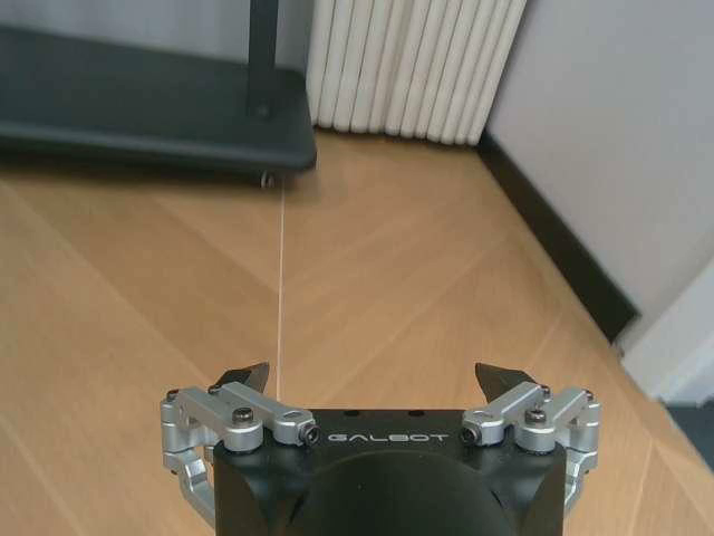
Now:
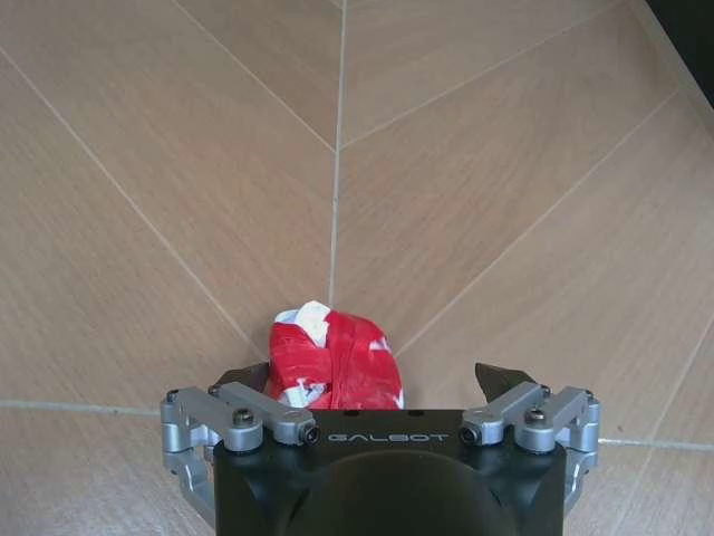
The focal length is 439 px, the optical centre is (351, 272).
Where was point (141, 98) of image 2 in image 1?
[103, 439]
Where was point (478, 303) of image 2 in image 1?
out of view
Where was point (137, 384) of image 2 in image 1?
out of view
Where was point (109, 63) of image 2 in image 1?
[78, 406]
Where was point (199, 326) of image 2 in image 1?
out of view
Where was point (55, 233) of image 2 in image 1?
out of view
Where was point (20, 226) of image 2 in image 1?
out of view
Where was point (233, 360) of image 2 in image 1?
out of view
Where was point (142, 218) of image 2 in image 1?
out of view
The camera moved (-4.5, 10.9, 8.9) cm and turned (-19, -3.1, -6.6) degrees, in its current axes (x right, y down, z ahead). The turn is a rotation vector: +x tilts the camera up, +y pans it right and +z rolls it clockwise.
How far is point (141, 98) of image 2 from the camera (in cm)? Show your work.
In image 1: (103, 439)
Lens distortion: small
Corrected for the turn = (103, 439) rotated by (19, 3.1, 6.6) degrees = (138, 259)
Parallax in y = 259 - 98 = 161 px
Pixels from centre = 259 - 272 = -13 px
Depth = (focal length * move down - pixels from centre * move ahead) / parallax = (439 * 10.9 - (-13) * 8.9) / 161 = (4785.1 - (-115.7)) / 161 = 4900.8 / 161 = 30.4 cm
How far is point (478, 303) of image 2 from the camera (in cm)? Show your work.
In image 1: out of view, so can't triangulate
Depth ~ 27.5 cm
